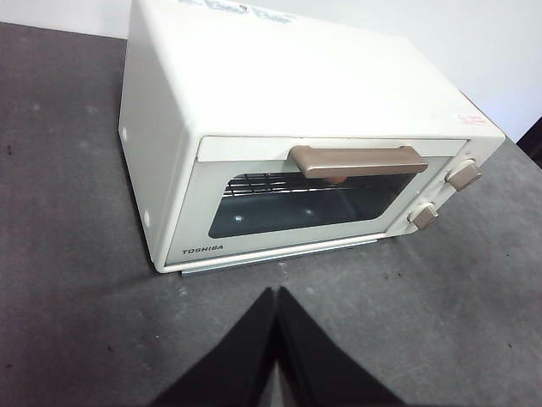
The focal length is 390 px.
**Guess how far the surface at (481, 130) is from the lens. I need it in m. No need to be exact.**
Somewhere near 0.41 m.

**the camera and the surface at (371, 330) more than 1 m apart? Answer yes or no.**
No.

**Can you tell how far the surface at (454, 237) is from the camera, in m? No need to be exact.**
Looks like 0.63 m.

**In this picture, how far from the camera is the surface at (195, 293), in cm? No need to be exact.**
Around 40 cm.

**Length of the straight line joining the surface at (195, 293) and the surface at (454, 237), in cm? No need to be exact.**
Looks like 44 cm.

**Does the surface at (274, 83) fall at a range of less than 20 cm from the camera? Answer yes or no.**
No.

